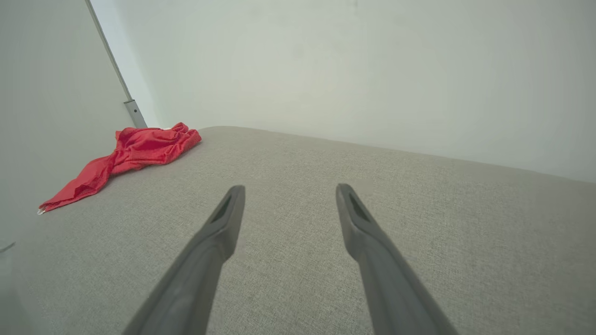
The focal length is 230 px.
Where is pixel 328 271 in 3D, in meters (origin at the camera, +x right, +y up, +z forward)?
(0.029, -0.083, 0.219)

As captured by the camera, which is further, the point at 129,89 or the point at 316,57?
the point at 129,89

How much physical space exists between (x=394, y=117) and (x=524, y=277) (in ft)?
1.403

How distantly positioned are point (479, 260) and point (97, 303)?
0.397m

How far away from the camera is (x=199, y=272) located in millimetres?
71

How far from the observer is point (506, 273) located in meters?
0.192

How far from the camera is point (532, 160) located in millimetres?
436

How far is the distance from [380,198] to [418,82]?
337 millimetres

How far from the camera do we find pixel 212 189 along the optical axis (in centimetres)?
35.2

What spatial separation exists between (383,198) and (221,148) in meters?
0.347

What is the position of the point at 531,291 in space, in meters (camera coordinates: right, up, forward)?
(0.193, -0.088, 0.178)

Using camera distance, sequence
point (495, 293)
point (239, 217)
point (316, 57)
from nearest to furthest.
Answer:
1. point (239, 217)
2. point (495, 293)
3. point (316, 57)

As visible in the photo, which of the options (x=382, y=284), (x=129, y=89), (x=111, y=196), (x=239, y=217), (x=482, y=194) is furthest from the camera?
(x=129, y=89)

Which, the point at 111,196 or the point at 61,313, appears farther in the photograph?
the point at 111,196

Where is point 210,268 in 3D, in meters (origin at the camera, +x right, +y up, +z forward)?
(-0.030, -0.028, 0.077)

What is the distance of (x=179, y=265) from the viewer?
0.231 ft

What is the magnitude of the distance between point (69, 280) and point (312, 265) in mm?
307

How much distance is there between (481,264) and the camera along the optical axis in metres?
0.202

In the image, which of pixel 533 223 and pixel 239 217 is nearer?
pixel 239 217

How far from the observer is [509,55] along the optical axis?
0.380 metres

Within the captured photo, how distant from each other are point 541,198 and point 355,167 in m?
0.232

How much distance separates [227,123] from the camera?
0.849m

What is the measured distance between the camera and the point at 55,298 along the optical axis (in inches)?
9.84
